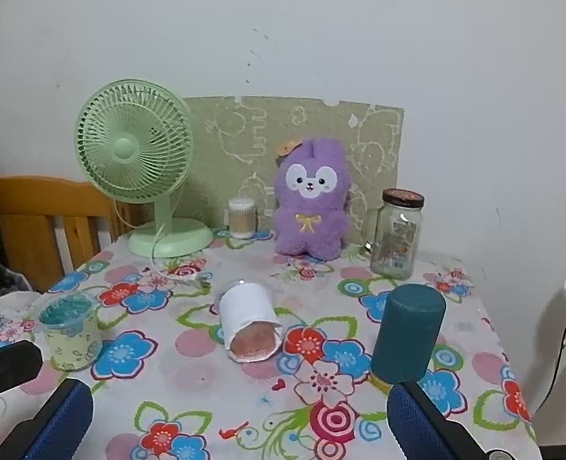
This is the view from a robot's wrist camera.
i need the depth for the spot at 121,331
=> 41.7cm.
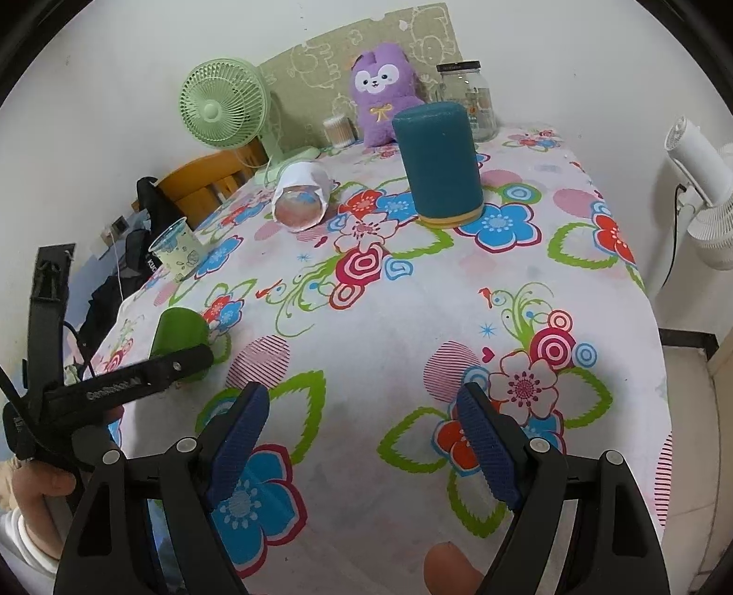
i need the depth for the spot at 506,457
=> 6.6cm.
